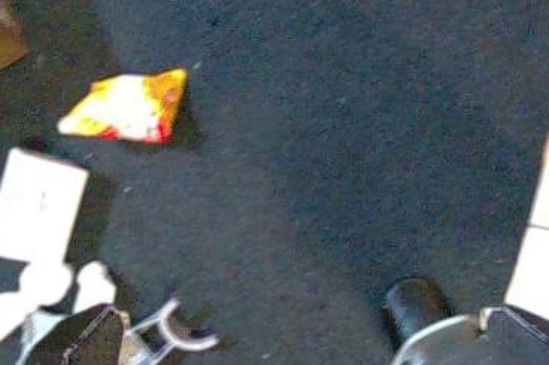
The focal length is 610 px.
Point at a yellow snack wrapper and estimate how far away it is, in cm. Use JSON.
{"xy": [135, 108], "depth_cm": 58.7}
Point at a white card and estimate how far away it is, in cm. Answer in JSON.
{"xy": [42, 188], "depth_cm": 59.1}
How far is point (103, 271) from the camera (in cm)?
63.7
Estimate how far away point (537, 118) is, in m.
0.59
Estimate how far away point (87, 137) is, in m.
0.64
